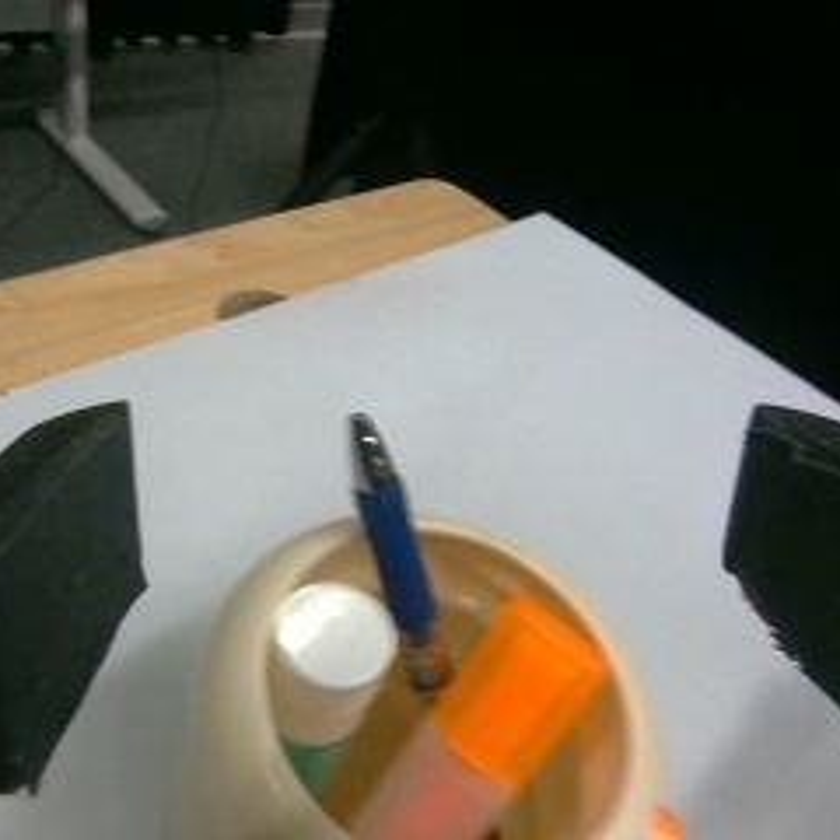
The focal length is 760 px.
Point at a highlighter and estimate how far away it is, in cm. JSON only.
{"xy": [530, 677], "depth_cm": 15.8}
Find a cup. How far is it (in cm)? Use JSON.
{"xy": [593, 796], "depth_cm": 15.6}
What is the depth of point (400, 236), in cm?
52.6
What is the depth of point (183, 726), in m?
0.235
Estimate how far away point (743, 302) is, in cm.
109.5
